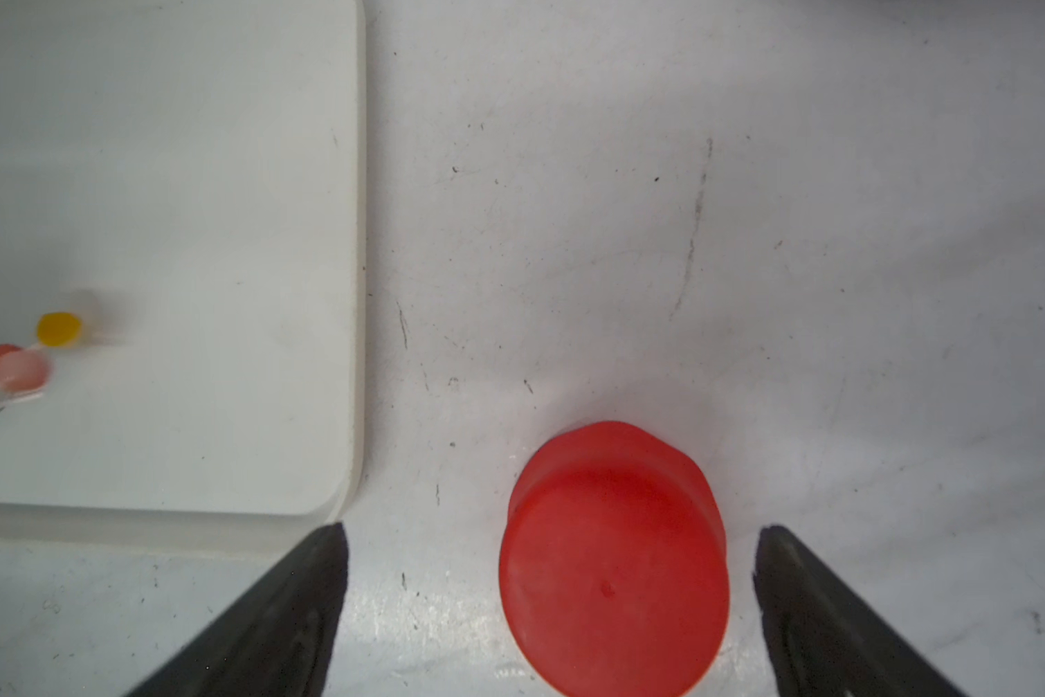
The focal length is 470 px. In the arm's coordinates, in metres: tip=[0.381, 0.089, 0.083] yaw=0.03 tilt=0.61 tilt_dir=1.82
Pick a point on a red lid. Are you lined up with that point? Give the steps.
Red lid: at (611, 561)
Going straight down, the gripper lands at: (572, 498)
Gap right in the picture ≈ 0.011 m
Gap up in the picture ≈ -0.015 m
Picture right, in the arm's axes = (cos(yaw), sin(yaw)) = (cos(0.03), sin(0.03)) = (1.000, 0.030)
Picture up, in the arm's axes = (-sin(yaw), cos(yaw)) = (-0.030, 1.000)
Move = gap right × picture right + gap up × picture up = 0.011 × (1.000, 0.030) + (-0.015) × (-0.030, 1.000) = (0.011, -0.015) m
Goal = tip + move = (0.381, 0.089) + (0.011, -0.015) = (0.392, 0.074) m
Length of the move = √(0.011² + (-0.015)²) = 0.019 m
Lined up (within 0.02 m)? 0.019 < 0.02, so yes
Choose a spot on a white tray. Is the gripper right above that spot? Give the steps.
White tray: at (192, 87)
Going straight down, the gripper lands at: (572, 498)
Gap right in the picture ≈ -0.163 m
Gap up in the picture ≈ 0.140 m
Picture right, in the arm's axes = (cos(yaw), sin(yaw)) = (cos(0.03), sin(0.03)) = (1.000, 0.030)
Picture up, in the arm's axes = (-sin(yaw), cos(yaw)) = (-0.030, 1.000)
Move = gap right × picture right + gap up × picture up = -0.163 × (1.000, 0.030) + 0.140 × (-0.030, 1.000) = (-0.167, 0.135) m
Goal = tip + move = (0.381, 0.089) + (-0.167, 0.135) = (0.214, 0.224) m
Length of the move = √((-0.167)² + 0.135²) = 0.215 m
Lined up (within 0.02 m)? 0.215 ≥ 0.02, so no
